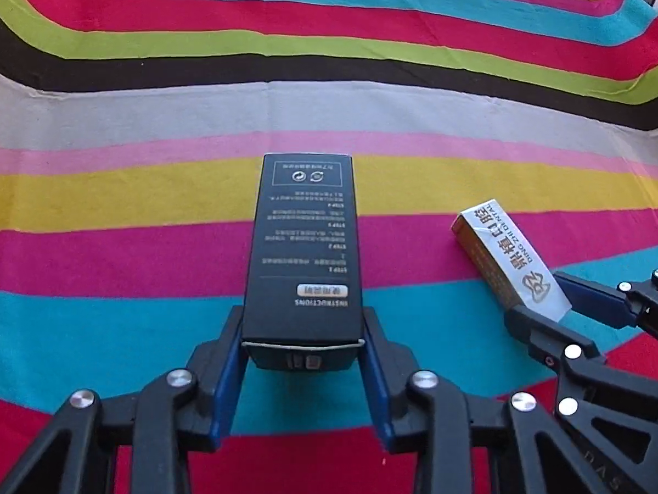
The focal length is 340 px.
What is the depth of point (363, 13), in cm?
31.8
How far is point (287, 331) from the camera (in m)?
0.10
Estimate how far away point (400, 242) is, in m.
0.17
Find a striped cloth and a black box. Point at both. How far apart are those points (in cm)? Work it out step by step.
Striped cloth: at (114, 73), depth ~ 23.4 cm
Black box: at (303, 304), depth ~ 10.4 cm
Difference in the image plane ~ 22.3 cm
Depth difference = 23.4 - 10.4 = 13.0 cm
Distance = sqrt(difference in the image plane**2 + depth difference**2) = sqrt(22.3**2 + 13.0**2) = 25.8 cm
